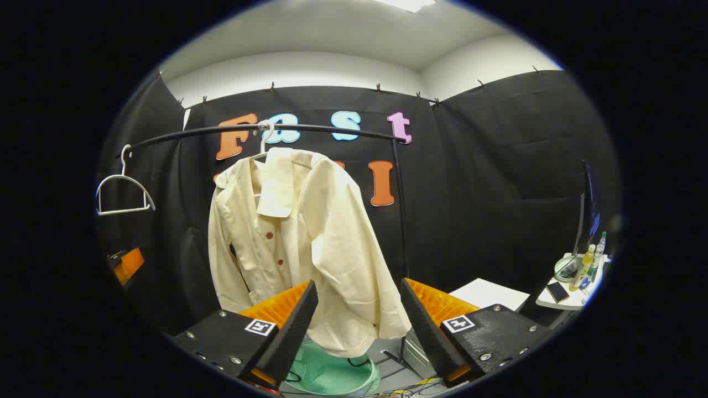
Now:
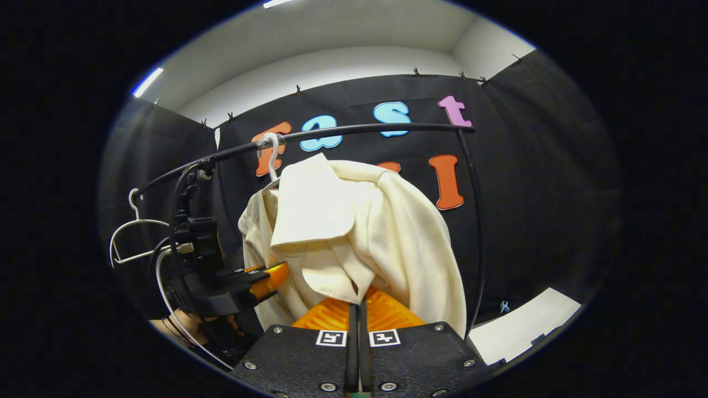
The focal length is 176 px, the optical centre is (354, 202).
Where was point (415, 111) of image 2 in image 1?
[365, 121]
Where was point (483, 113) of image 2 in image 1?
[425, 130]
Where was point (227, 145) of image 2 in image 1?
[196, 126]
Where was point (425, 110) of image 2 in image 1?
[374, 122]
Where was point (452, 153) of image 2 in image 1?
[389, 161]
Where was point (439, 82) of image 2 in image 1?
[394, 99]
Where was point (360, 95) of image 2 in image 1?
[324, 101]
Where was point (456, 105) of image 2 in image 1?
[402, 121]
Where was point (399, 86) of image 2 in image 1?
[359, 98]
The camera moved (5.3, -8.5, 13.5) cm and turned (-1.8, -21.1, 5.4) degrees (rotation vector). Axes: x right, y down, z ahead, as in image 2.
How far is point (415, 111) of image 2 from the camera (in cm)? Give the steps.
In image 1: (365, 121)
Lens distortion: too large to triangulate
Estimated depth: about 82.8 cm
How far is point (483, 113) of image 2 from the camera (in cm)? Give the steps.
In image 1: (425, 130)
Lens distortion: too large to triangulate
Estimated depth: about 76.1 cm
